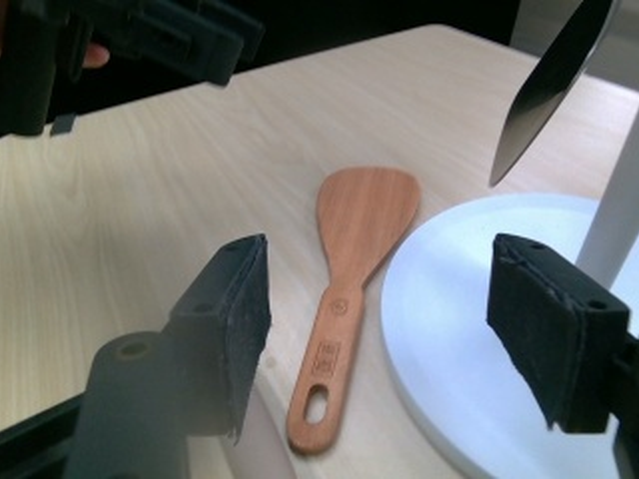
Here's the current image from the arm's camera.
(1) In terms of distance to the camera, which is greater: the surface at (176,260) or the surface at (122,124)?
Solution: the surface at (122,124)
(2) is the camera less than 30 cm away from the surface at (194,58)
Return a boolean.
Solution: true
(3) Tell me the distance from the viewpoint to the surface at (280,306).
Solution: about 25.4 cm
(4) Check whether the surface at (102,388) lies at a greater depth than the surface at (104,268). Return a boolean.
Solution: false
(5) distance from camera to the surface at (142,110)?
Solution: about 48.5 cm
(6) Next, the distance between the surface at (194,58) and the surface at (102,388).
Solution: about 15.6 cm
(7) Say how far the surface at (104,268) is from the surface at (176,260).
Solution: about 4.8 cm
